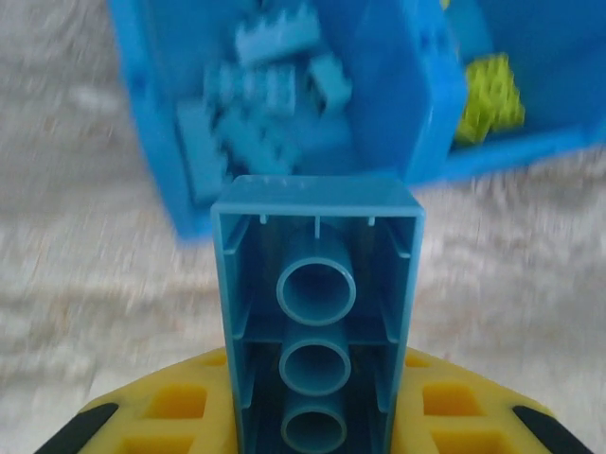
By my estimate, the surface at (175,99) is 0.268 m from the camera.
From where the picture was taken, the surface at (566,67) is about 0.270 m away.
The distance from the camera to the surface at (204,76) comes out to 0.257 m.
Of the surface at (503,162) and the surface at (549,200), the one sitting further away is the surface at (549,200).
